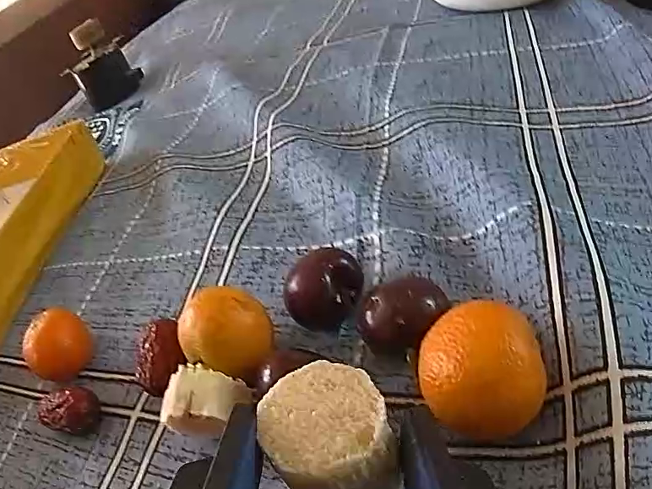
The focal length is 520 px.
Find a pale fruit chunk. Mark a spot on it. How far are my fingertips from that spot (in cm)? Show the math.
Where the fingertips would meet: at (330, 428), depth ≈ 12.9 cm
Pale fruit chunk: at (327, 436), depth ≈ 10.7 cm
Forward = object depth − fingertip depth = 10.7 − 12.9 = -2.2 cm
Right of the fingertips ≈ -0.1 cm
Down from the fingertips ≈ -0.5 cm
Straight-line distance = √(forward² + right² + down²) = √((-2.2)² + (-0.1)² + (-0.5)²) = 2.3 cm
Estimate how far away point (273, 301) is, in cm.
20.4
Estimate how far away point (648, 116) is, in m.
0.196
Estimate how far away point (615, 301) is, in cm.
14.1
